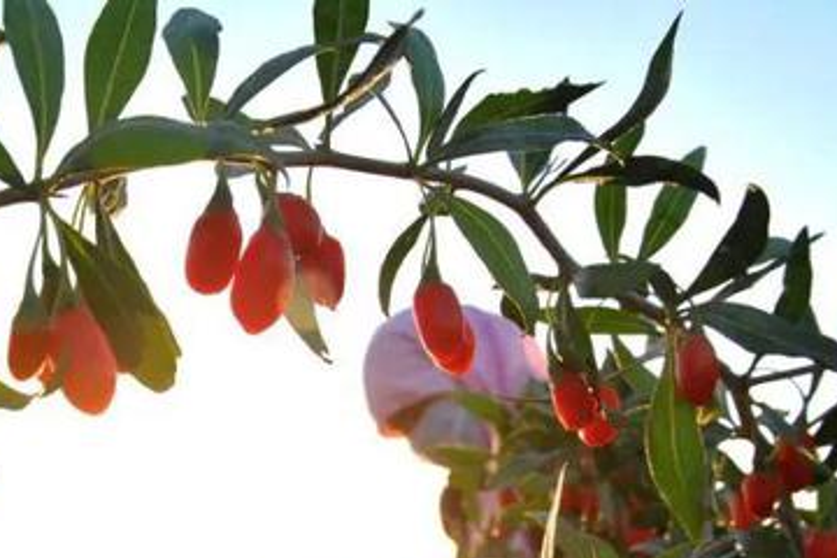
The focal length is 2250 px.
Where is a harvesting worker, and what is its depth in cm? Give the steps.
Pixel: (435, 382)
Opposite edges: (445, 287), (463, 554)
Apparent size = sqrt((463 - 445)^2 + (554 - 287)^2) = 268 px
Physical size ≈ 41.9 cm
Distance = focal length * physical size / apparent size = 2250 * 41.9 / 268 = 351.8 cm
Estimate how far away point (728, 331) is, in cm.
196.5
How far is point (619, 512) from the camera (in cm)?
254.9
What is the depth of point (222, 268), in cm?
191.6
